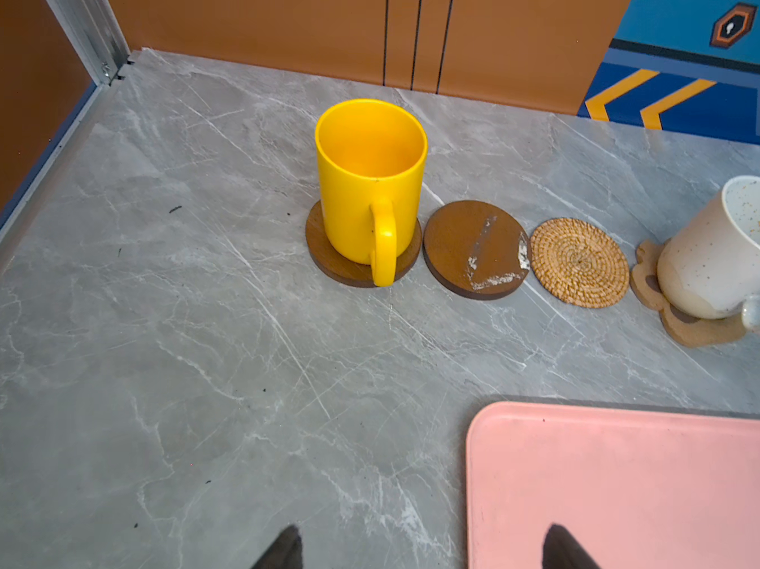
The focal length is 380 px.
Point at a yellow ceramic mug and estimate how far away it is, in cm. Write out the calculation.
Location: (368, 135)
Edges: (320, 184), (419, 199)
Span in pixels = √((419 − 320)² + (199 − 184)²) = 100 px
Real span ≈ 7.3 cm
Distance = focal length × real span / span in pixels = 380 × 7.3 / 100 = 27.7 cm
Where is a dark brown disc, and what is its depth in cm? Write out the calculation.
Location: (477, 252)
Edges: (424, 250), (530, 250)
Span in pixels = 530 − 424 = 106 px
Real span ≈ 10.7 cm
Distance = focal length × real span / span in pixels = 380 × 10.7 / 106 = 38.4 cm
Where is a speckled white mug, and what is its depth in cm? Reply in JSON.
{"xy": [756, 264], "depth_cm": 30.0}
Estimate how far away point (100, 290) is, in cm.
31.1
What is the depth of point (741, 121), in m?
0.552
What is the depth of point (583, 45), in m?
0.474
